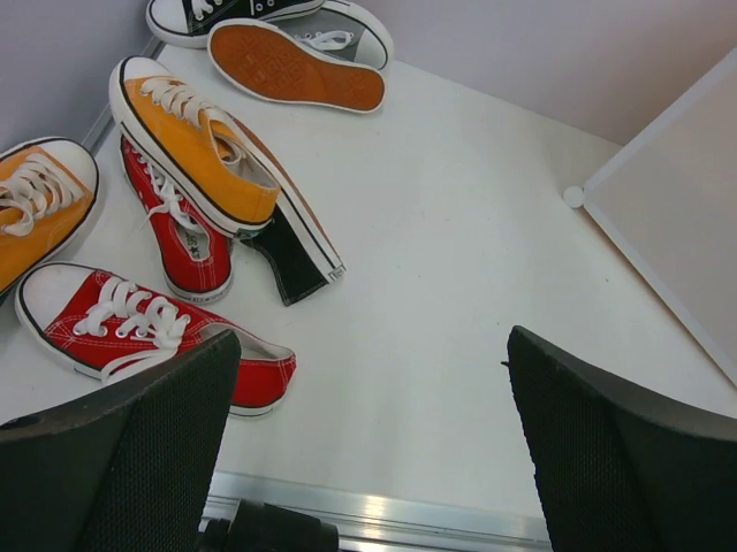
Question: need width of the orange-brown sole
[cm] A rough figure will do. Don't use digits.
Answer: Seven centimetres.

Question: need width of the orange shoe @ <185, 135>
[cm] A rough figure will do. Don't use digits.
Answer: Eight centimetres.

Question: Estimate the actual length of the orange-brown sole. [cm] A rough figure will do. Don't use digits.
Answer: Twenty-four centimetres.

Question: Out of the orange-brown sole and the orange shoe @ <185, 135>, which is closer in?
Answer: The orange shoe.

